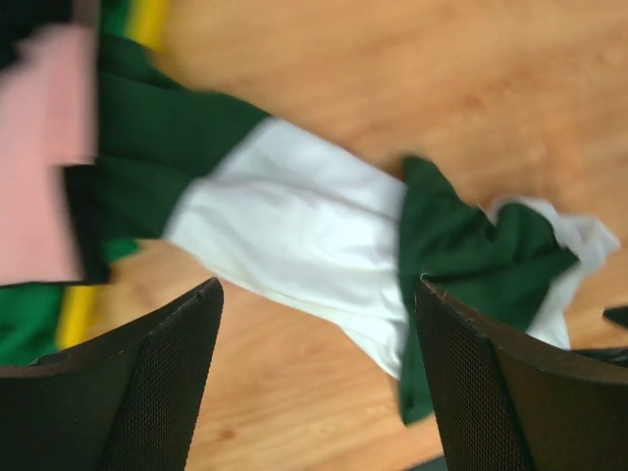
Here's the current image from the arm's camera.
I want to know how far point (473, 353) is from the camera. It's about 92 mm away.
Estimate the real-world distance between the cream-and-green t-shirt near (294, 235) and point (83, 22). Around 211 mm, point to point.
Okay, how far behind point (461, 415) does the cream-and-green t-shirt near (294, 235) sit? 243 mm more distance.
